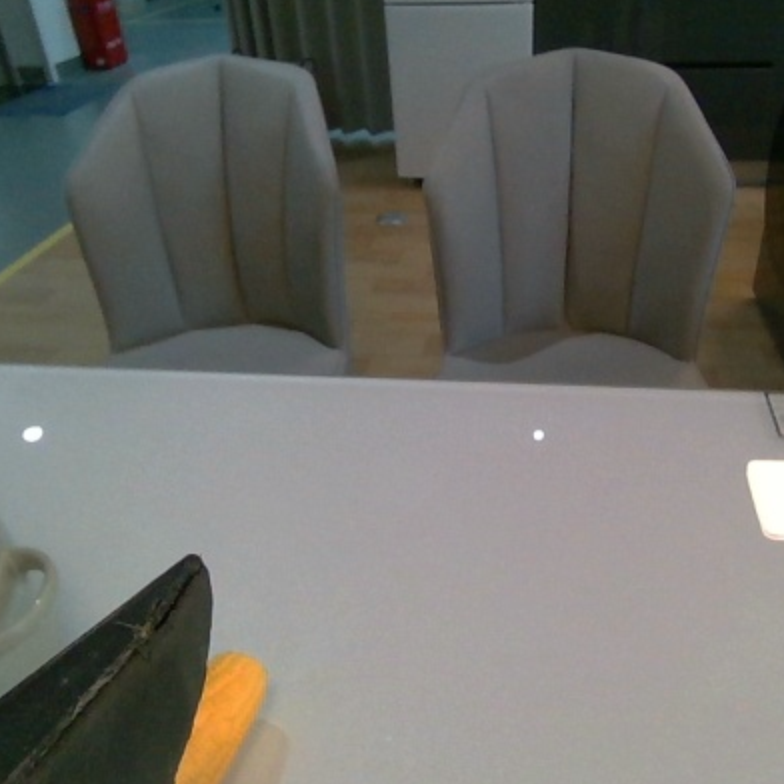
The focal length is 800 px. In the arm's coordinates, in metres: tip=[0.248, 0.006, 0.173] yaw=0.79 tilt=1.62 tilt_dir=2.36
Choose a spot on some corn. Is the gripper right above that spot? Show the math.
Corn: pixel (207, 741)
Where the gripper would land: below the image
Error right in the image ≈ -0.160 m
Error up in the image ≈ 0.216 m
Image right, in the arm's axes = (cos(yaw), sin(yaw)) = (cos(0.79), sin(0.79)) = (0.704, 0.710)
Image up, in the arm's axes = (-sin(yaw), cos(yaw)) = (-0.710, 0.704)
Move = error right * image right + error up * image up = -0.160 * (0.704, 0.710) + 0.216 * (-0.710, 0.704) = (-0.266, 0.038) m
New position = tip + move = (0.248, 0.006) + (-0.266, 0.038) = (-0.018, 0.044) m
Distance to move = sqrt((-0.266)^2 + 0.038^2) = 0.269 m
Lined up (within 0.02 m)? 0.269 >= 0.02, so no
